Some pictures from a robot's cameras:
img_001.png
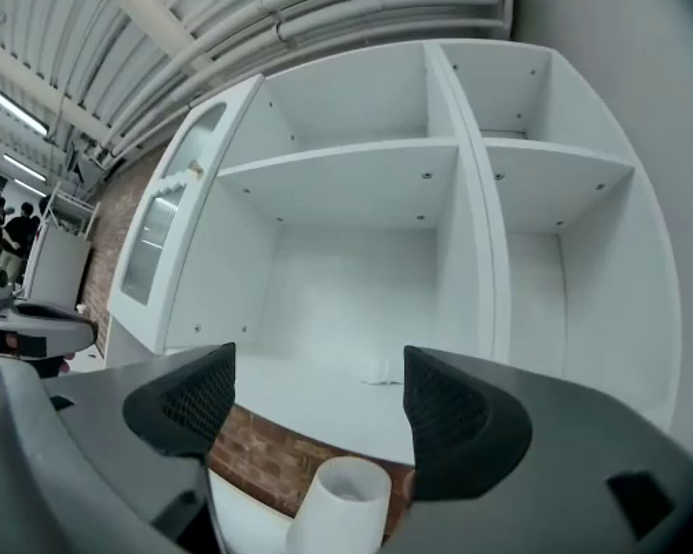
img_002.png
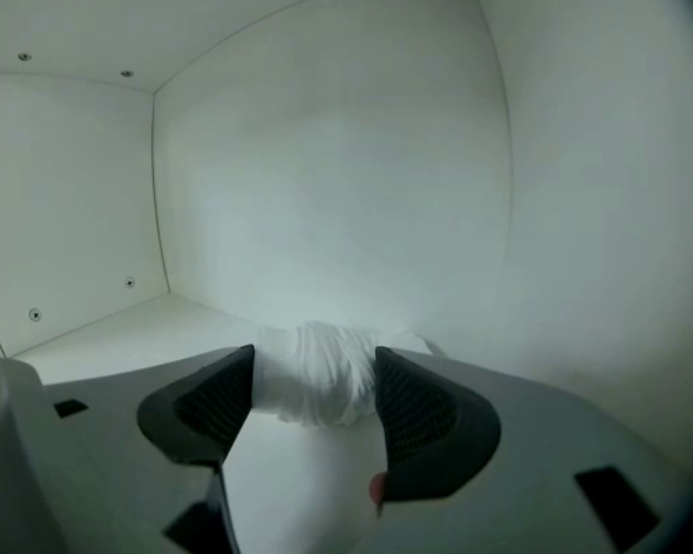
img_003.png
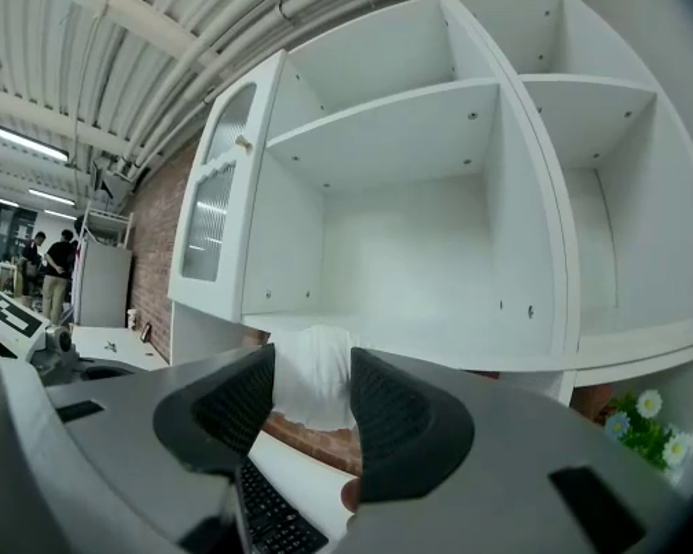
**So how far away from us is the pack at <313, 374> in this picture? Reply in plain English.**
Its depth is about 4 inches.

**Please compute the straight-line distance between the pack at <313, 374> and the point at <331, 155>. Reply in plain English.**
About 15 inches.

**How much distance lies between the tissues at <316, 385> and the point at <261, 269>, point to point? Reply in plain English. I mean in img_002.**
roughly 5 inches

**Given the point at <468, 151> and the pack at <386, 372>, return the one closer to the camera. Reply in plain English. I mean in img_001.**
Looks like the point at <468, 151>.

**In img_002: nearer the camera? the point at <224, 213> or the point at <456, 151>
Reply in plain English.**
The nearer one is the point at <456, 151>.

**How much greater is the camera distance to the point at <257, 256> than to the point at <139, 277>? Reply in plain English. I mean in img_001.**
6 inches.

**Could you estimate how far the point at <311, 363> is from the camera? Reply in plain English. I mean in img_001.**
Maybe 17 inches.

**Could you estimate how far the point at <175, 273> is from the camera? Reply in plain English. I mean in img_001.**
Around 10 inches.

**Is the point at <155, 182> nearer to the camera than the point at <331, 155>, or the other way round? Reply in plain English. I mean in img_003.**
The point at <331, 155> is closer.

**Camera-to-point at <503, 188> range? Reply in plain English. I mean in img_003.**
The depth is 10 inches.

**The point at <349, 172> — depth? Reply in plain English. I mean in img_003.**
The camera is 16 inches from the point at <349, 172>.

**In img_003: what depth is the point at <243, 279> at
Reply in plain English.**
The camera is 12 inches from the point at <243, 279>.

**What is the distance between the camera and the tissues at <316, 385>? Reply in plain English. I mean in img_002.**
4 inches.

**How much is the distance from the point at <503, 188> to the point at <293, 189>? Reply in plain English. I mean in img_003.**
About 15 inches apart.

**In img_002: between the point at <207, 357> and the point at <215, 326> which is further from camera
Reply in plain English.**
It would be the point at <215, 326>.

